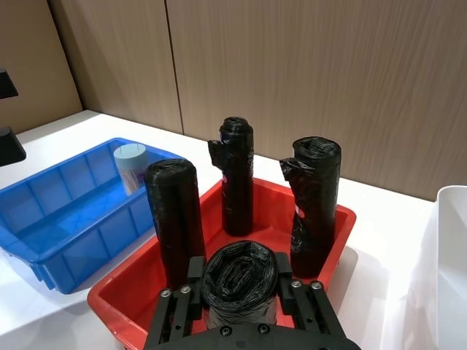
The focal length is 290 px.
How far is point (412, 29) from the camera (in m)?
0.36
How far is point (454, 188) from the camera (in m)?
0.29
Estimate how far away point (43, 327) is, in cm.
30.0
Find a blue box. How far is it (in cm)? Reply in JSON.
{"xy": [68, 222], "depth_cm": 42.9}
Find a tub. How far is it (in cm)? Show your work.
Location: (132, 166)
Edge pixels: (119, 172), (149, 162)
Span in pixels = √((149 − 119)² + (172 − 162)²) = 32 px
True span ≈ 4.7 cm
Depth = focal length × true span ÷ span in pixels = 290 × 4.7 ÷ 32 = 42.6 cm
